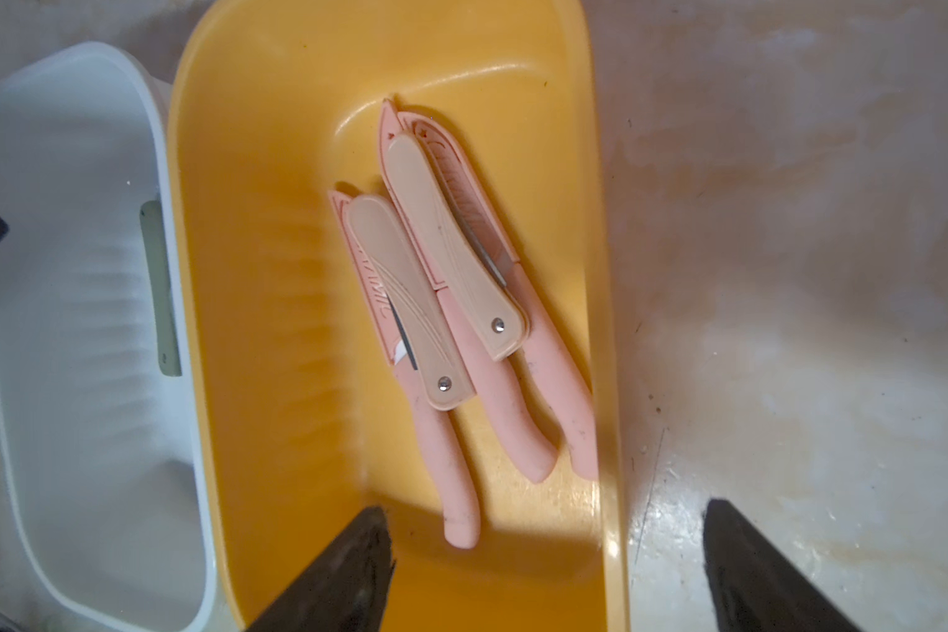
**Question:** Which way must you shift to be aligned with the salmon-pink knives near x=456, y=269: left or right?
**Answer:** My answer: left.

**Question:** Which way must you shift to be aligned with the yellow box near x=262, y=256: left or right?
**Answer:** My answer: left.

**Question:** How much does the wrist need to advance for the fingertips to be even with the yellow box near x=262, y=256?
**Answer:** The yellow box near x=262, y=256 is 121 millimetres ahead.

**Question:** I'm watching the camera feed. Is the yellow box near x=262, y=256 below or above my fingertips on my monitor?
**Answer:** In the image, the yellow box near x=262, y=256 is above the fingertips.

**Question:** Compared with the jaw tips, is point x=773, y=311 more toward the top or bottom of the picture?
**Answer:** Point x=773, y=311 is closer to the top edge than the jaw tips.

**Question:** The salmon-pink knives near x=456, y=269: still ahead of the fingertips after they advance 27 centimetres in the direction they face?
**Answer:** nope

